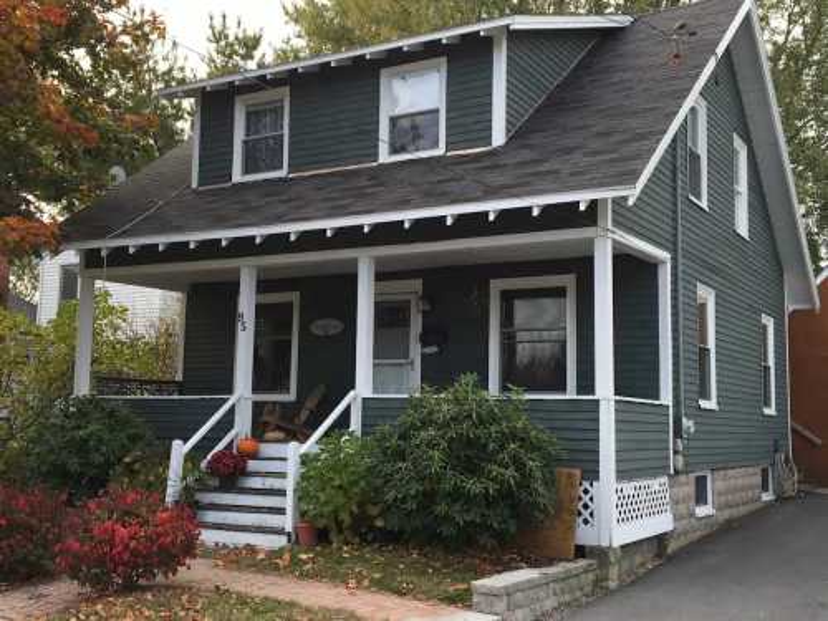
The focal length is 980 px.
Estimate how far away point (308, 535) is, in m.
10.55
